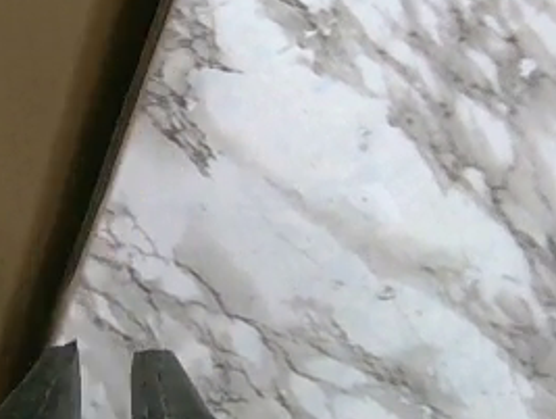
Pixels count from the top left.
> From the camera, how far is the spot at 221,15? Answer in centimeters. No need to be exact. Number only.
43
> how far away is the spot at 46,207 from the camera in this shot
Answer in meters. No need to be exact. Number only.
0.11
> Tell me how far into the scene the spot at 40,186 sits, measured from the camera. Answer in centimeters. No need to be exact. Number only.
11
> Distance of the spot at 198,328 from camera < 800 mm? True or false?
true
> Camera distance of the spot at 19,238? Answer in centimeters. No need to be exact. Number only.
12
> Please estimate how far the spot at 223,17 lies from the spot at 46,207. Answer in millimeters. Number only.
327
